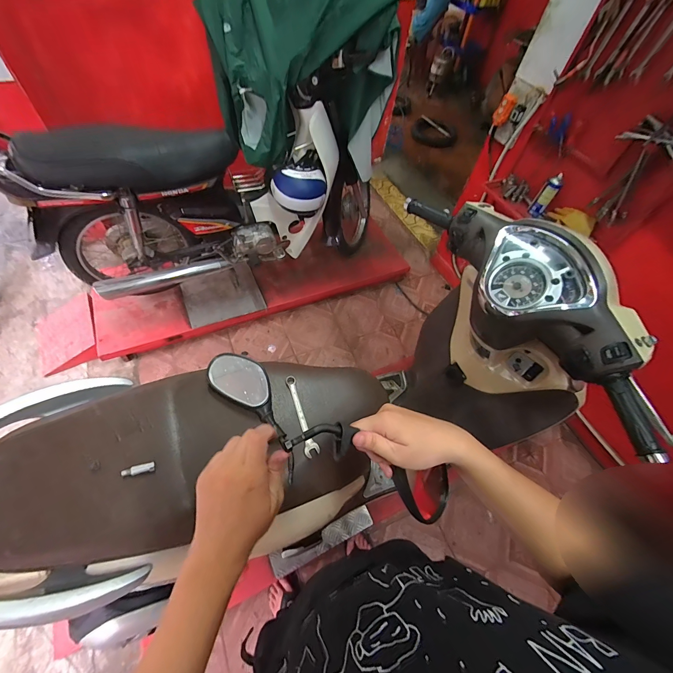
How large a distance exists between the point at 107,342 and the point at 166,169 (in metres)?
0.884

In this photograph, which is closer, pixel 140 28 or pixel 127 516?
pixel 127 516

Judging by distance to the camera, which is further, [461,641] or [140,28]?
[140,28]

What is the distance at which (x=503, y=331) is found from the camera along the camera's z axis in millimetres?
635

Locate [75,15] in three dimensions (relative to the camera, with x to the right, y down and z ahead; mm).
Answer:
(-1217, -1497, 1514)

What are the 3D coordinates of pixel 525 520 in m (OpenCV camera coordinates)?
(0.219, 0.213, 0.376)

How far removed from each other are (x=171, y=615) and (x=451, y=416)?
2.693 feet

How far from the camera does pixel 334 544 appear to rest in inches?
47.29

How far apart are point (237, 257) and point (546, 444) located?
1.807m

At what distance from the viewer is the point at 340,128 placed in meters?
1.376

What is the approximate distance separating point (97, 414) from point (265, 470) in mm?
404

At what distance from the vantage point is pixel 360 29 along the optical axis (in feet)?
3.346

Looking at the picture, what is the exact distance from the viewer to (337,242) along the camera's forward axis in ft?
5.654

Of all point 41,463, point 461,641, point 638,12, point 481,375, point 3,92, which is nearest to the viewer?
point 461,641

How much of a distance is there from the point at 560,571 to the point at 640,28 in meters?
1.556

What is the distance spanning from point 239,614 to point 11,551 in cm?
99.9

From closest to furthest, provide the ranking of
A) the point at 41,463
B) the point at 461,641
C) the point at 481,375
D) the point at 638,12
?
the point at 461,641 → the point at 41,463 → the point at 481,375 → the point at 638,12

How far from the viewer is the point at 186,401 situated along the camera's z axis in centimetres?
61.9

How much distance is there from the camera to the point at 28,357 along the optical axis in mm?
1607

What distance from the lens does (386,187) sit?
2.679 meters

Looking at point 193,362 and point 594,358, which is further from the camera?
point 193,362

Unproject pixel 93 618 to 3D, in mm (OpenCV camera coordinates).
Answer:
(-533, 617, 711)

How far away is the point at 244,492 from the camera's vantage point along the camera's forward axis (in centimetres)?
32.0
